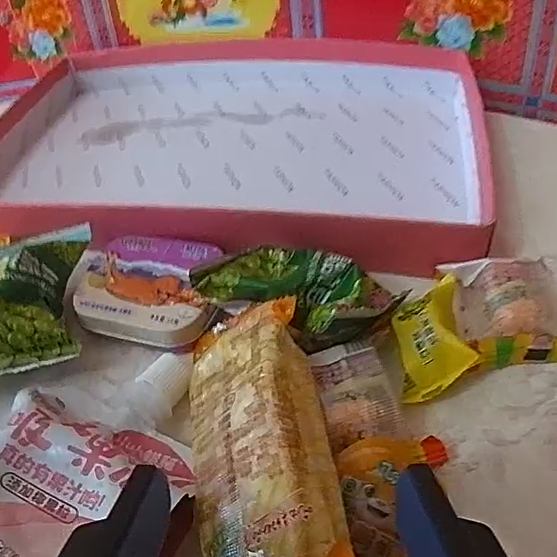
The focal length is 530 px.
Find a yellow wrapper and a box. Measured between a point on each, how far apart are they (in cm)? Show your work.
Yellow wrapper: at (434, 354), depth ≈ 16.6 cm
Box: at (358, 150), depth ≈ 26.7 cm
Gap across the image ≈ 10.6 cm
Depth gap = 26.7 - 16.6 = 10.1 cm
Distance = √(gap across the image² + depth gap²) = √(10.6² + 10.1²) = 14.6 cm
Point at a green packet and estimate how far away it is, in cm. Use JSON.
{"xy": [343, 304], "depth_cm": 16.6}
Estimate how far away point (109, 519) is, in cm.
9.2
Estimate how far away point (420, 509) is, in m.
0.097
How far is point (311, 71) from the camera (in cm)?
31.2
